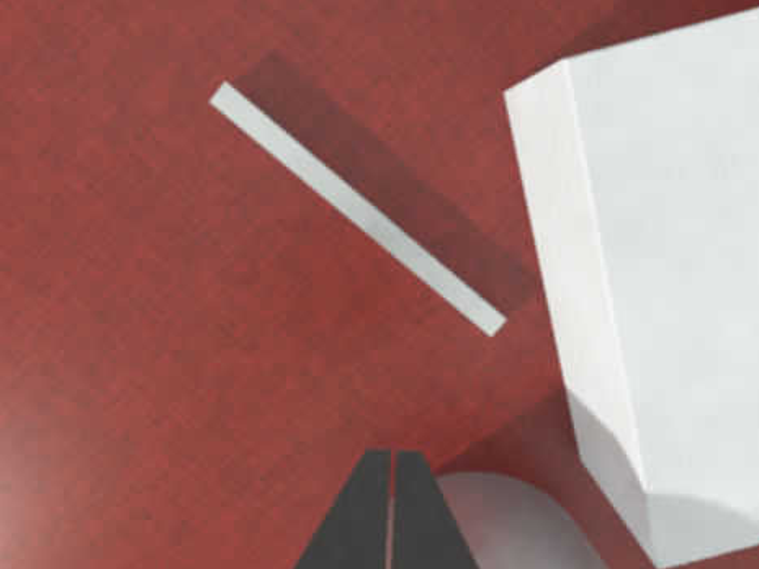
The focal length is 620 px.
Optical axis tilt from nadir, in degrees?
roughly 11°
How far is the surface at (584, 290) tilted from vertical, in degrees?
roughly 0°
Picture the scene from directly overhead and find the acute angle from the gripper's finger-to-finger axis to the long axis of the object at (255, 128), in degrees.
roughly 38°
